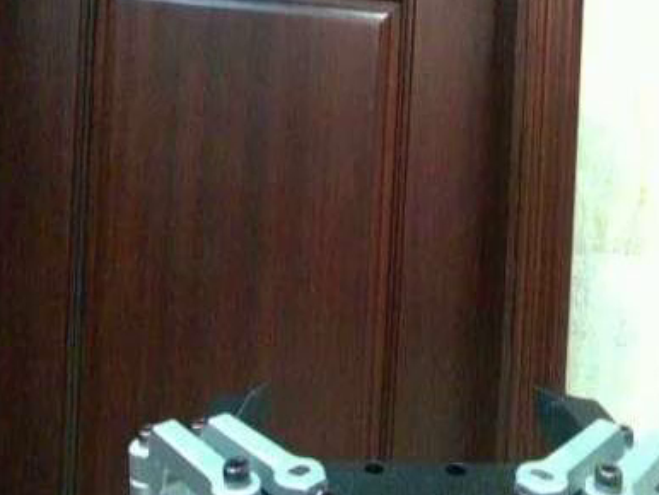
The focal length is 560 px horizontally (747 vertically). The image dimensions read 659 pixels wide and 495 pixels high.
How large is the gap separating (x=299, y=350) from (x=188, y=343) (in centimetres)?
15.6

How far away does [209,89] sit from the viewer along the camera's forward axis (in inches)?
30.88

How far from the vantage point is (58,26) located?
77.8cm

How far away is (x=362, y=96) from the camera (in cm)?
77.3

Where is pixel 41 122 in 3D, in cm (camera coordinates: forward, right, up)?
(78.4, -38.9, 12.9)

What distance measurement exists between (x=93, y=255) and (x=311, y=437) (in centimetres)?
36.0

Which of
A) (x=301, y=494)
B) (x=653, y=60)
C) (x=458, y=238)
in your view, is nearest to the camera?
(x=301, y=494)

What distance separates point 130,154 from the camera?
2.595 feet

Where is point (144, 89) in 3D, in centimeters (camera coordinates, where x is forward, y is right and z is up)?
(78.5, -25.3, 16.4)

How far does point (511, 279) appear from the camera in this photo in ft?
2.200

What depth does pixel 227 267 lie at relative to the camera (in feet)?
2.618

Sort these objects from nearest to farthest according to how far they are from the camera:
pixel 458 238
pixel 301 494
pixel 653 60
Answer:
1. pixel 301 494
2. pixel 653 60
3. pixel 458 238

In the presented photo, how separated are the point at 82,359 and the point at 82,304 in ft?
0.186

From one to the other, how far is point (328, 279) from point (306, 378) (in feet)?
0.362

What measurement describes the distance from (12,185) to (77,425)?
0.263m

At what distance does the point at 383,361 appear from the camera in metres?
0.788

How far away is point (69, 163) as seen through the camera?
78.6cm

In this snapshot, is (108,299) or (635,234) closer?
(635,234)

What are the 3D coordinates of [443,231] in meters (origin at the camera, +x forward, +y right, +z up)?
(0.773, 0.161, 0.017)

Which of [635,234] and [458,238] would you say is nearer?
[635,234]

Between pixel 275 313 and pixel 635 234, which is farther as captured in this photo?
pixel 275 313

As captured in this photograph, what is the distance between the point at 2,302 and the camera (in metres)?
0.800

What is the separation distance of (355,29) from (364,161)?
0.138m
